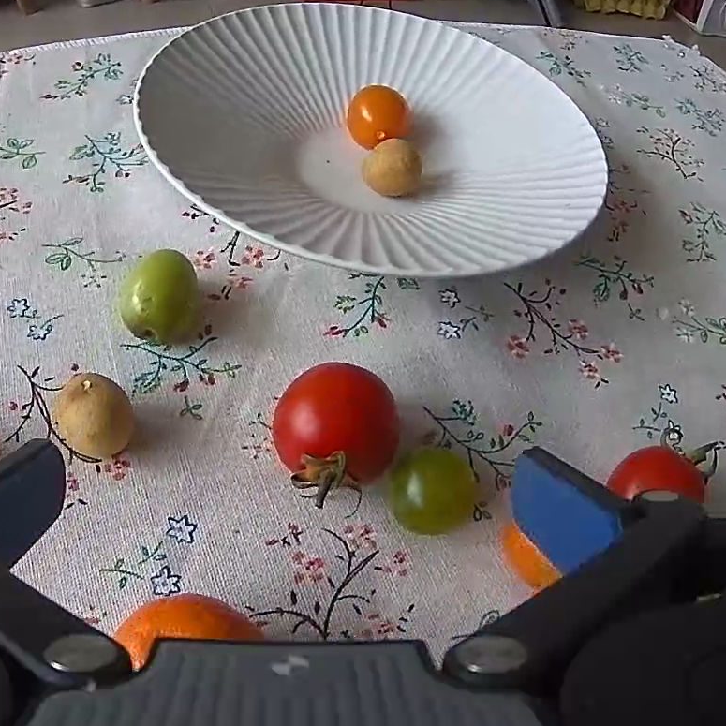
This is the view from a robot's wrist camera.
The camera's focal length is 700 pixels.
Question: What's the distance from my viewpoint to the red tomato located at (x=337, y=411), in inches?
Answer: 7.9

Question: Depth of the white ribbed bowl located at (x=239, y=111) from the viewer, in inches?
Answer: 12.5

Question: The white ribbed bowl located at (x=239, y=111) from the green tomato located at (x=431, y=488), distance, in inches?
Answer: 7.7

